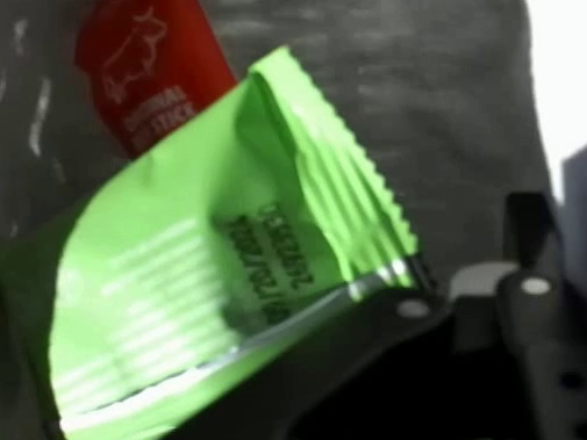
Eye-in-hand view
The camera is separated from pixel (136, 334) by 16.2cm.
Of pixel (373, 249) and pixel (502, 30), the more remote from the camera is pixel (502, 30).
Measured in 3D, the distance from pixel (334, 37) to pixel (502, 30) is 4.5cm.
